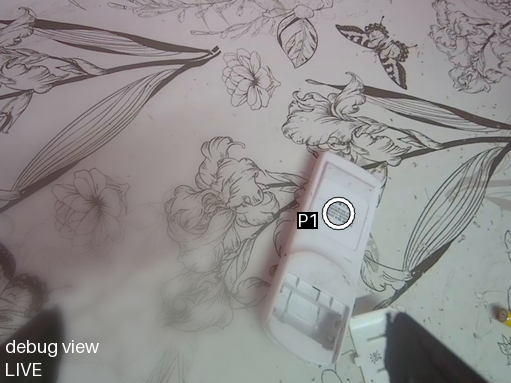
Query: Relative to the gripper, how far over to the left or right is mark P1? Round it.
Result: 9 cm to the right
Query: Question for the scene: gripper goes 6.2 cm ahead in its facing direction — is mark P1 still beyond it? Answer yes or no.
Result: Yes
